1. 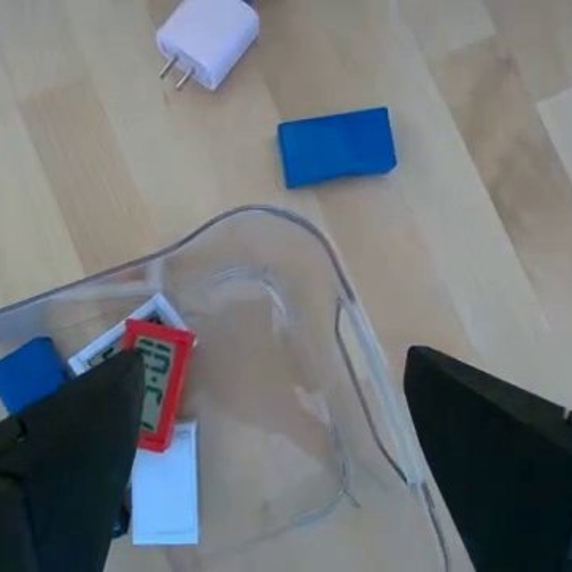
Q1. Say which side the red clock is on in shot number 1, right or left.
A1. left

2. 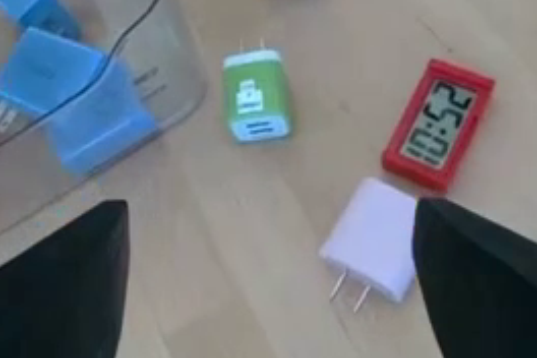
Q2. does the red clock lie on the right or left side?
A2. right

